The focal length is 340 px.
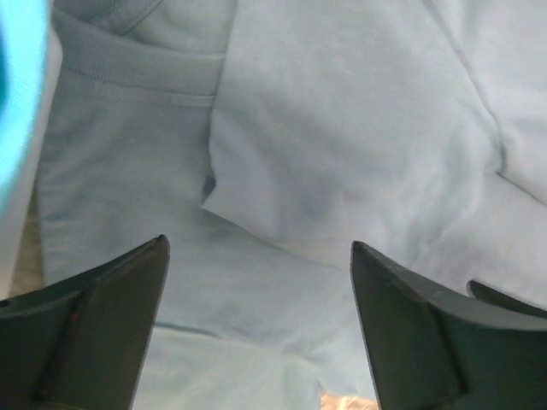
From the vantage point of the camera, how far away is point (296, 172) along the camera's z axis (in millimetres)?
212

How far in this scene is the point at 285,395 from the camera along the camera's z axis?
0.302 metres

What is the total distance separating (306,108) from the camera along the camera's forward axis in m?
0.196

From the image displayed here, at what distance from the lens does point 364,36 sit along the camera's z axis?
0.188 m

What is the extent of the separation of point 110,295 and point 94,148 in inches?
4.15

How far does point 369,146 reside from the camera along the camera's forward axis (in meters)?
0.219

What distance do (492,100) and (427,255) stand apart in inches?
5.00

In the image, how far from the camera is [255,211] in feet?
0.710

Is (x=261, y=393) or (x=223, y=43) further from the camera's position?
(x=261, y=393)

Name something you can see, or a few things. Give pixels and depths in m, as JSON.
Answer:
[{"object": "collar", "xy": [127, 72], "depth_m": 0.163}, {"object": "cloth", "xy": [256, 193], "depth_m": 0.211}]

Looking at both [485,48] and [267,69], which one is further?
[485,48]

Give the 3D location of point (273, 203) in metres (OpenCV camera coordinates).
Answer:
(0.001, -0.002, 0.217)

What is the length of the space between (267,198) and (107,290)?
13.1 centimetres

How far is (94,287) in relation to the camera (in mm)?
90

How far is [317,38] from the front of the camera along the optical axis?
7.14 inches

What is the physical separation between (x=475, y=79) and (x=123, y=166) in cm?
22.8

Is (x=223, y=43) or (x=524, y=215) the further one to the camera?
(x=524, y=215)

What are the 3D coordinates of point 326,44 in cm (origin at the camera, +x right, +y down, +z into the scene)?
(3.0, -9.0, 18.4)
